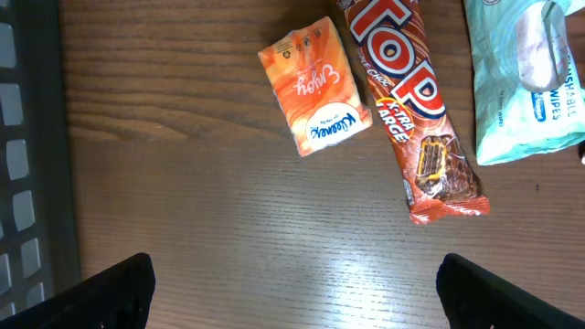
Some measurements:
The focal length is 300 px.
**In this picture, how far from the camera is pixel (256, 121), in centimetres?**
22.3 centimetres.

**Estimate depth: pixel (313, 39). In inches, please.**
About 7.0 inches from the camera.

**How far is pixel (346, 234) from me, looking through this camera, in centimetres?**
Roughly 23.1 centimetres.

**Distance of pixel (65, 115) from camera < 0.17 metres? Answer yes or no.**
No

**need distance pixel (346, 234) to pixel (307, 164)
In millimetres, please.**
62 millimetres or so.

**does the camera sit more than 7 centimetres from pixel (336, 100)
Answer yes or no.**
Yes

